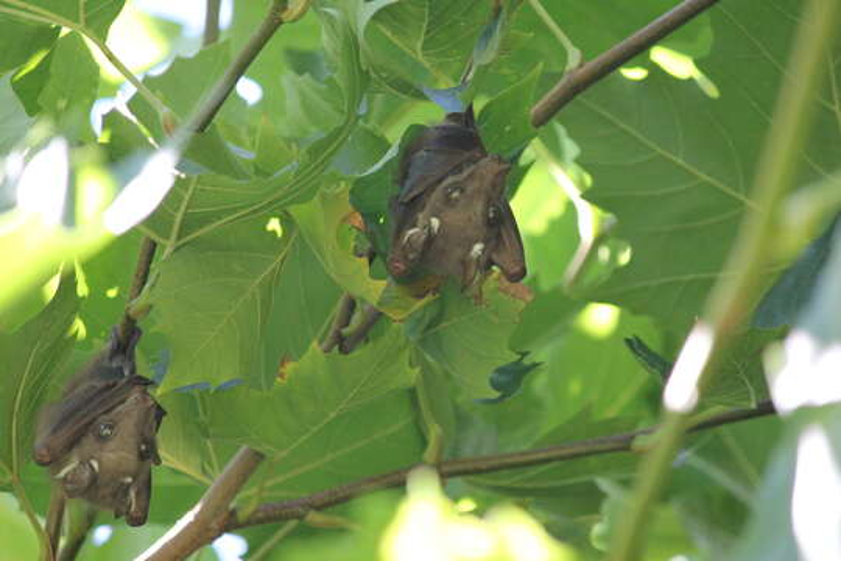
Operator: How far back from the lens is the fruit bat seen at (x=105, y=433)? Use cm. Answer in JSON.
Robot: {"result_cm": 147.3}
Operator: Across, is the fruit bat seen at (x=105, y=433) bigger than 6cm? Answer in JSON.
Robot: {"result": true}
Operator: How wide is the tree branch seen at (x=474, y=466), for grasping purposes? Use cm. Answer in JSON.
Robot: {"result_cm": 1.1}
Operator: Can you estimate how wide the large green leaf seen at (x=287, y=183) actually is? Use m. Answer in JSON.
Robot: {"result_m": 0.172}
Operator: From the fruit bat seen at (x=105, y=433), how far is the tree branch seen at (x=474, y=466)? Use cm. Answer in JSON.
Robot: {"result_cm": 29.0}
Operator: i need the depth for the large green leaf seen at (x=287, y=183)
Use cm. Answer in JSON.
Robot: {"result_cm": 140.5}
